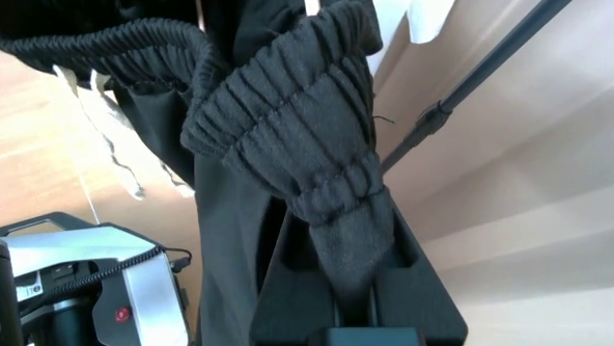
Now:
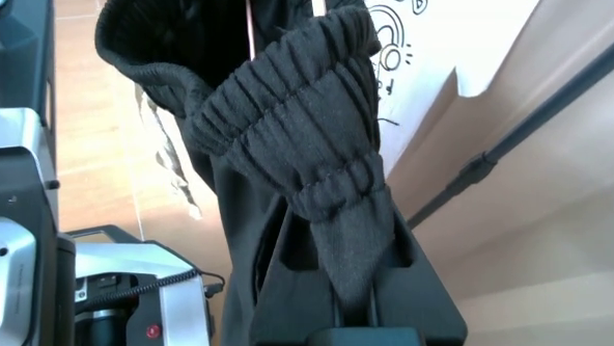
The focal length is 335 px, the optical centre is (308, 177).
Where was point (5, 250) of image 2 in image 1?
out of view
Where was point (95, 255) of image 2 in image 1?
[45, 246]
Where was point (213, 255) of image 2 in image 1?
[175, 229]
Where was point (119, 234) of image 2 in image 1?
[69, 220]
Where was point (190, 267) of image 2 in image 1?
[152, 245]
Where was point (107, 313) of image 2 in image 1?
[69, 303]
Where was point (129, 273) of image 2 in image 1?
[86, 260]
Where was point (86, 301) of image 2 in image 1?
[43, 295]
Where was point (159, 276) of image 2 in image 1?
[120, 259]
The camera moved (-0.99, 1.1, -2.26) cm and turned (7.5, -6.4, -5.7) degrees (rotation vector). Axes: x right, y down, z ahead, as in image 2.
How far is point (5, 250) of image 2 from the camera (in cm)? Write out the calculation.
In image 1: out of view, so can't triangulate
Estimated depth ≈ 30.2 cm
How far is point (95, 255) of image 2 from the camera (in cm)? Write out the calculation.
In image 1: (45, 246)
Lens distortion: small
With the camera's turn undone = (45, 246) rotated by (-7.5, 6.4, 5.7) degrees = (87, 262)
Parallax in x = 87 - 95 = -8 px, too small to triangulate
Estimated depth ≈ 83.7 cm
